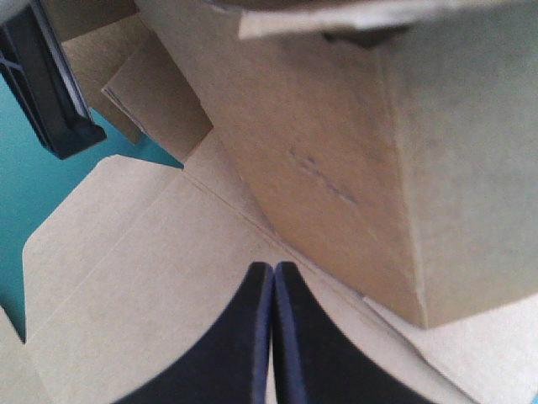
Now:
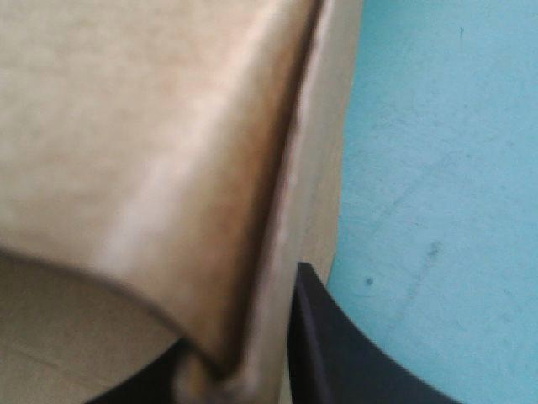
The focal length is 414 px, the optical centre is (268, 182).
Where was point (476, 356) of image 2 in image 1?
out of view
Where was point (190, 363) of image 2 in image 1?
on the gripper
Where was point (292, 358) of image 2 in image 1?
on the gripper
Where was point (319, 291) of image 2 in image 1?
on the gripper
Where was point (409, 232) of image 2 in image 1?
out of view
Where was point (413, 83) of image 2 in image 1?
out of view
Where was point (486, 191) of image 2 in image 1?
out of view
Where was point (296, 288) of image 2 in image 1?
on the gripper
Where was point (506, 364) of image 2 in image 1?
out of view
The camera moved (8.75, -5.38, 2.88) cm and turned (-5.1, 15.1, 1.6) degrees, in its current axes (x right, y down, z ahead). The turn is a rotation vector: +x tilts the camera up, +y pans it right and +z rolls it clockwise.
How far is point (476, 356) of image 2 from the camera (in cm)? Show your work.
In image 1: out of view, so can't triangulate
Depth ≈ 19.7 cm
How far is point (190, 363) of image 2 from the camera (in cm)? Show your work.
In image 1: it moves with the camera, so can't triangulate
Depth ≈ 7.0 cm
